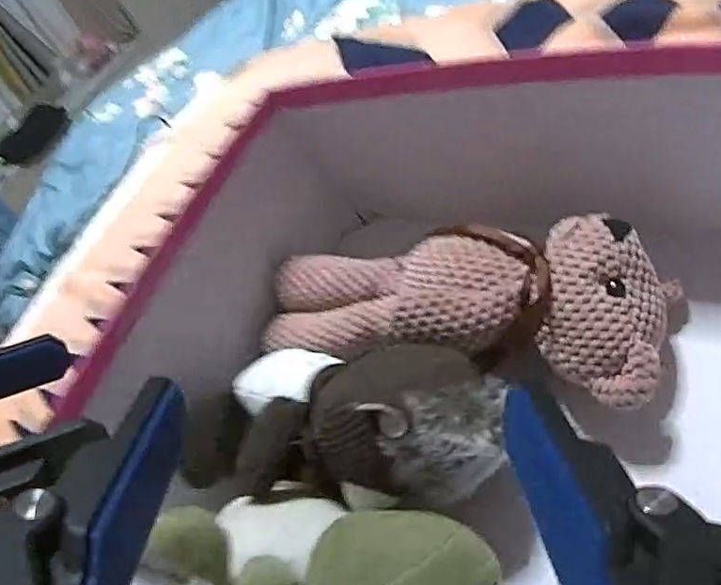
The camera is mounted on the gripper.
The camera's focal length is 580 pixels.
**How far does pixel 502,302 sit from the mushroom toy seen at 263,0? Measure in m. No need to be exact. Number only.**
Not in the image.

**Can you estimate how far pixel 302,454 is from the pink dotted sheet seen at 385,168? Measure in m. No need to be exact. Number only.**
Not in the image.

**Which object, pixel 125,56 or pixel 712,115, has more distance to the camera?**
pixel 125,56

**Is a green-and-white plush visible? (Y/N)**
Y.

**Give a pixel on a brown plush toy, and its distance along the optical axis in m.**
375,424, 0.19 m

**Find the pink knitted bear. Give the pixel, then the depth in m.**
478,302, 0.21 m

